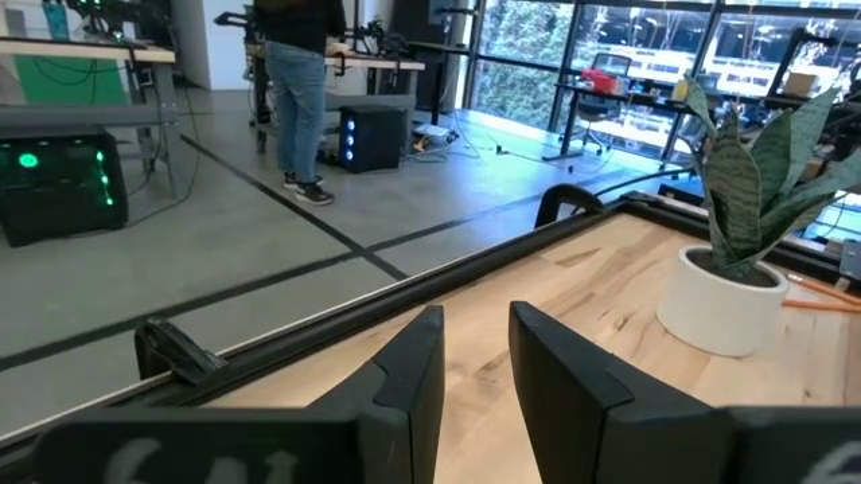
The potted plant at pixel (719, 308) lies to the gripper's right.
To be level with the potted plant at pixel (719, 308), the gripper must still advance 263 mm.
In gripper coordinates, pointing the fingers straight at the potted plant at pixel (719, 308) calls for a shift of 253 mm to the right and 136 mm down.
